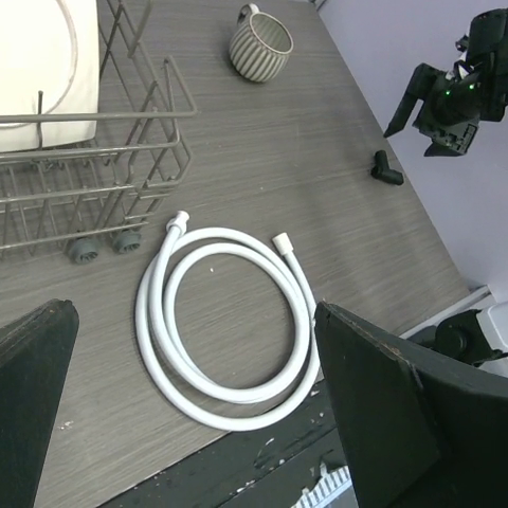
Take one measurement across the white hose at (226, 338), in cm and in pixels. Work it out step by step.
Actual size: about 25.2 cm
Edge pixels: (207, 425), (249, 236)
Size in pixels = sqrt((249 - 207)^2 + (425 - 236)^2) = 194 px
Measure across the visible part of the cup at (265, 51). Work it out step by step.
Actual size: about 9.4 cm
Edge pixels: (236, 31), (284, 64)
Size in pixels = sqrt((284 - 236)^2 + (64 - 31)^2) = 58 px
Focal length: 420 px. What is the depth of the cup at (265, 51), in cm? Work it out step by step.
Depth = focal length * actual size / size in pixels = 420 * 9.4 / 58 = 68.1 cm
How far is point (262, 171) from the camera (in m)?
0.654
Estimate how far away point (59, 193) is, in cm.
32.6
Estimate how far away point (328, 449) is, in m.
0.522
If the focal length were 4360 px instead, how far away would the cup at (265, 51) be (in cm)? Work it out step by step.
Depth = focal length * actual size / size in pixels = 4360 * 9.4 / 58 = 706.6 cm
